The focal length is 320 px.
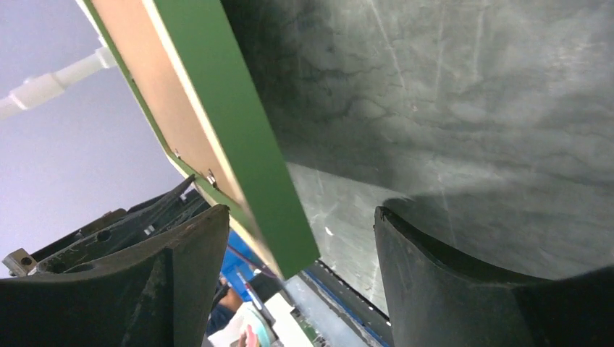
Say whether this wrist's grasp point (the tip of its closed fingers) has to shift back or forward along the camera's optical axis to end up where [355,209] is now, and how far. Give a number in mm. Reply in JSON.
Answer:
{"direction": "forward", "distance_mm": 28}

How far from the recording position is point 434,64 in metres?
0.083

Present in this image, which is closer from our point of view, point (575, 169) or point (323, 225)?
point (575, 169)

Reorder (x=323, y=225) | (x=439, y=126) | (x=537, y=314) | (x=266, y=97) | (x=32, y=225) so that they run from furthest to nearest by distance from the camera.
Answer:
1. (x=32, y=225)
2. (x=323, y=225)
3. (x=266, y=97)
4. (x=439, y=126)
5. (x=537, y=314)

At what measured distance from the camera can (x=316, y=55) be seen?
12.3cm

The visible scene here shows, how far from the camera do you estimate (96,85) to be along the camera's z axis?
0.701 meters

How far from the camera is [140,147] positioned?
79.1 centimetres

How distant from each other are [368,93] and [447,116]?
0.101 ft

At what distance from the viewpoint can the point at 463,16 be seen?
6.9 cm

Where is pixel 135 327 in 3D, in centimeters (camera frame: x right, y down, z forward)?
(-4.0, 3.5, 7.0)

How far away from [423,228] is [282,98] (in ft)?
0.319

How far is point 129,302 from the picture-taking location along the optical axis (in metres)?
0.068

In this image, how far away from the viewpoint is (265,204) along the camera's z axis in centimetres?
12.0

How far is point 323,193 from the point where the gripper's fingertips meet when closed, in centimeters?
5.5

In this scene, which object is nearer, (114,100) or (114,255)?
(114,255)

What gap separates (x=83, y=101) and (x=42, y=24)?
0.518 ft

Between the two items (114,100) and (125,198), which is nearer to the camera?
(114,100)

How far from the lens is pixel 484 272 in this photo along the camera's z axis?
73mm

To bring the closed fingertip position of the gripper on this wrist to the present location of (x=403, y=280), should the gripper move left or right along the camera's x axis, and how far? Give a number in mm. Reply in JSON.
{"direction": "right", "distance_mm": 35}

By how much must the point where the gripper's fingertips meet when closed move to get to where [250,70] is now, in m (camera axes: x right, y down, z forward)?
(-0.031, -0.078, 0.033)

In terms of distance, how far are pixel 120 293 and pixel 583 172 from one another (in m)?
0.103

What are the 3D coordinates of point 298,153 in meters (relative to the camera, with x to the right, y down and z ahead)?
(-0.009, -0.012, 0.197)

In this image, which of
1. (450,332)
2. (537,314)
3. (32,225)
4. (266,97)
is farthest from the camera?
(32,225)

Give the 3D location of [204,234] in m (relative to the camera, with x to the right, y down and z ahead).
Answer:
(-0.039, 0.023, 0.113)

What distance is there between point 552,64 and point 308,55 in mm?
86

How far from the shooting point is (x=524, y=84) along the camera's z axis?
0.068m

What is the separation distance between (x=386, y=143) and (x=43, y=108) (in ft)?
2.690
